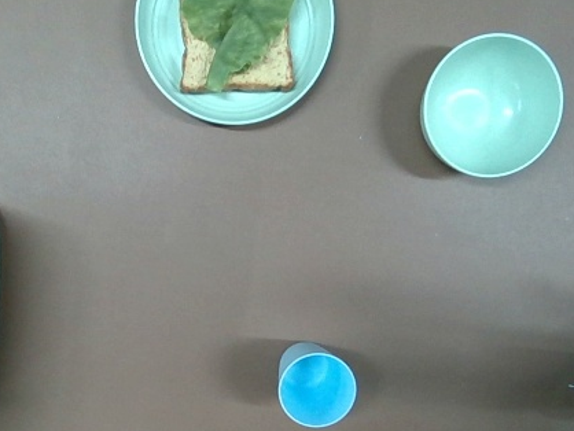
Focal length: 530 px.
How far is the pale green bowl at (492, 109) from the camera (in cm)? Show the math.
Physical size ≈ 13.6 cm
Edges: (492, 33), (492, 176)
Size in pixels = 176 - 33 = 143 px
Depth = focal length × physical size / size in pixels = 530 × 13.6 / 143 = 50.4 cm
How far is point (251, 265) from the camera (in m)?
0.592
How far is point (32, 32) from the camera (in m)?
0.555
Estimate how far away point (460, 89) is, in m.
0.548
